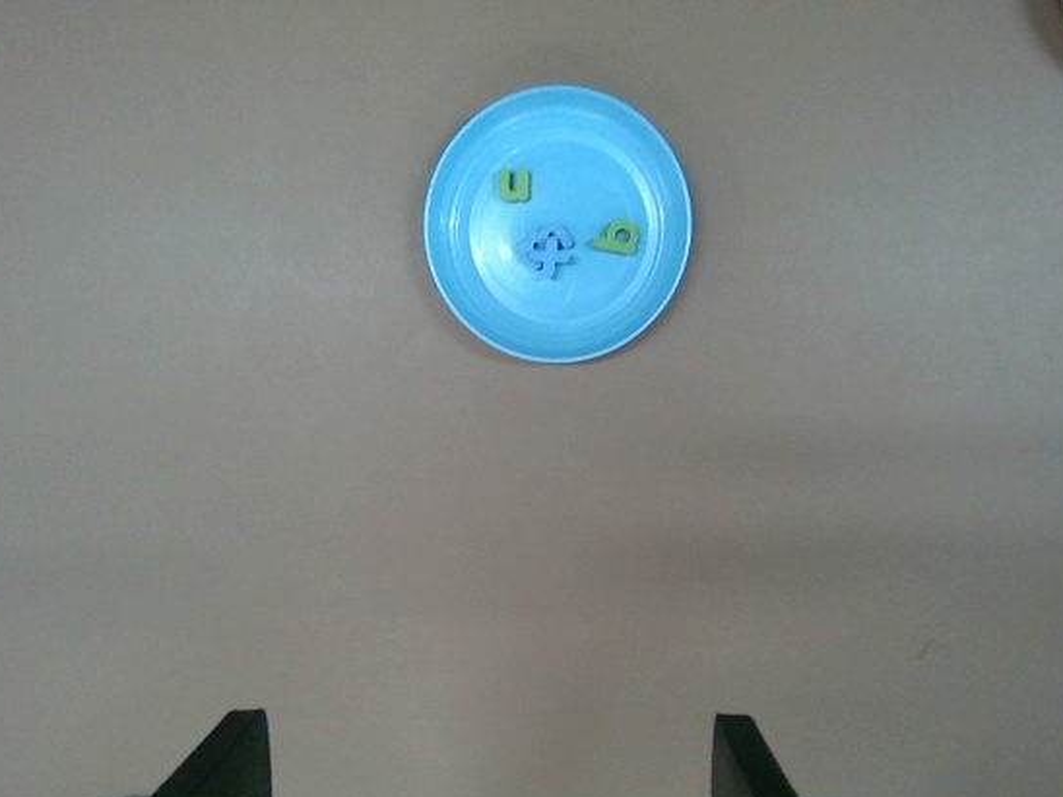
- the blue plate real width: 20.0cm
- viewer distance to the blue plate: 58.1cm
